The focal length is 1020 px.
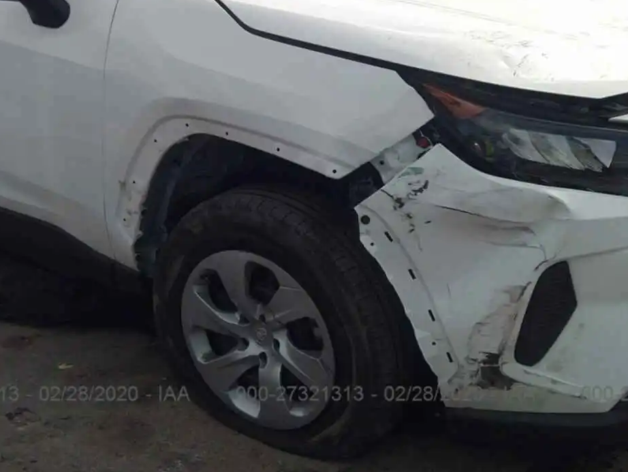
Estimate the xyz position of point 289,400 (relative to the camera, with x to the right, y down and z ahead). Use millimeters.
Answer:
(-70, 439, 2819)

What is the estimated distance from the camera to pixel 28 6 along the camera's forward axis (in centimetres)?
289

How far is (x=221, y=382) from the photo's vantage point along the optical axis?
2.94 metres

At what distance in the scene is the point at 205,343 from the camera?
2956 mm

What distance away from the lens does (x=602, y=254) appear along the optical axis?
234 cm

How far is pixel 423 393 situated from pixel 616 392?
0.47m

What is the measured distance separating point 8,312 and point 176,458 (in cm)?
119

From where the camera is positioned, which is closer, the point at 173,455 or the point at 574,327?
the point at 574,327

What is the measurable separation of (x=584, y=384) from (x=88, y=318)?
1930mm

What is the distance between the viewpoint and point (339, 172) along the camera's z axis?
2.47 metres

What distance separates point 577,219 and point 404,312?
475 mm

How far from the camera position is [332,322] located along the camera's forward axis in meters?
2.61

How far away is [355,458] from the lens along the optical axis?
9.39 ft

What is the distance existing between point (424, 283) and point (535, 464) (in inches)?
30.8

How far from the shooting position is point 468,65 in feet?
7.82

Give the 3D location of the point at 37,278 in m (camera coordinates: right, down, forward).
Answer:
(-1.10, 0.17, 4.03)

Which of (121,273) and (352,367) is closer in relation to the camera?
(352,367)

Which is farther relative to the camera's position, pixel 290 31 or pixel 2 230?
pixel 2 230

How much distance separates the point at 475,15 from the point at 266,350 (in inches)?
41.3

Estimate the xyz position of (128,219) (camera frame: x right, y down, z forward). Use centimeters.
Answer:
(-54, -5, 296)

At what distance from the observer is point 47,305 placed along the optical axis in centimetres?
382
